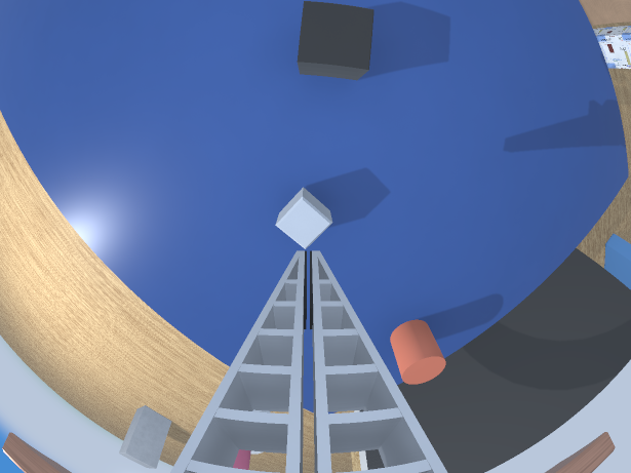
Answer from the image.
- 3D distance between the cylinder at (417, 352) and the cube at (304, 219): 0.15 m
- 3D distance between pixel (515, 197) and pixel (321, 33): 0.19 m
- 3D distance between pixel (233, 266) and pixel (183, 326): 0.10 m
